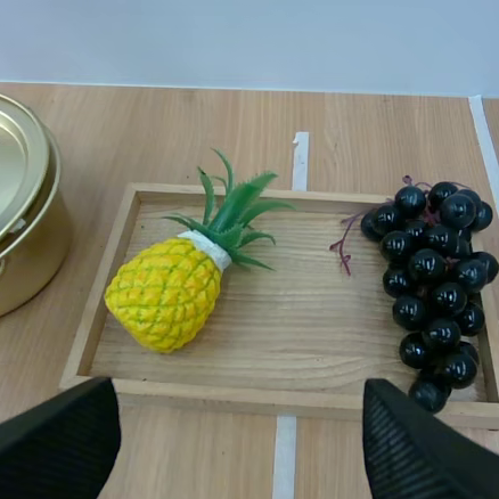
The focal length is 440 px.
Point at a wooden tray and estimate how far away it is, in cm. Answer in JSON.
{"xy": [293, 338], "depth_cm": 28.7}
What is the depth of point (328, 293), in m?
0.30
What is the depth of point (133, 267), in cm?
24.8
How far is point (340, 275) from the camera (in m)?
0.31
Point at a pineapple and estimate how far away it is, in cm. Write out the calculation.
Position in the image: (162, 295)
Endpoints: (136, 341), (270, 172)
Span in the image = √((270 - 136)² + (341 - 172)²) = 216 px
True span ≈ 12.5 cm
Distance from the camera = focal length · true span / span in the image = 440 · 12.5 / 216 = 25.5 cm
